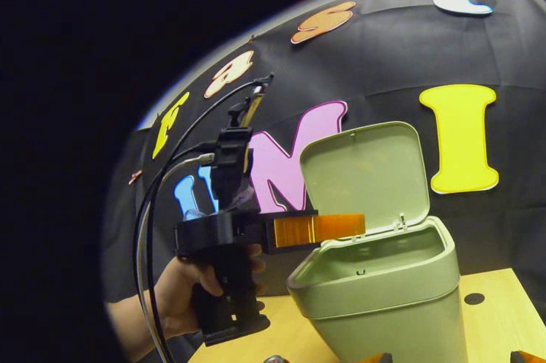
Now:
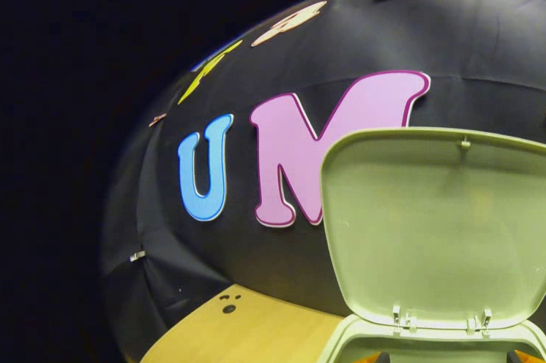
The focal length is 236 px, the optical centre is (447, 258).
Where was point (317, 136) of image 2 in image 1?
[289, 155]
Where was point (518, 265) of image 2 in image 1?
[401, 180]
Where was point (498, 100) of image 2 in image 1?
[387, 103]
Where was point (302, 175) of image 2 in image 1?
[287, 182]
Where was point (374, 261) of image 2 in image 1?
[333, 197]
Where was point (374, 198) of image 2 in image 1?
[326, 167]
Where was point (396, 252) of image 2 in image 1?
[342, 189]
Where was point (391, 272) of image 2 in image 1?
[342, 200]
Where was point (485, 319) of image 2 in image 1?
[402, 219]
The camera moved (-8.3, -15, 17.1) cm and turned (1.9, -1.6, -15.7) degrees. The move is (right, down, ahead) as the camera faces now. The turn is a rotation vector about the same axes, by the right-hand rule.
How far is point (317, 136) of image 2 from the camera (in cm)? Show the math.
Match in image 1: (289, 155)
Lens distortion: too large to triangulate
Depth ≈ 28.4 cm
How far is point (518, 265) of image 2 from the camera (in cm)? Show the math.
Match in image 1: (401, 180)
Lens distortion: too large to triangulate
Depth ≈ 19.0 cm
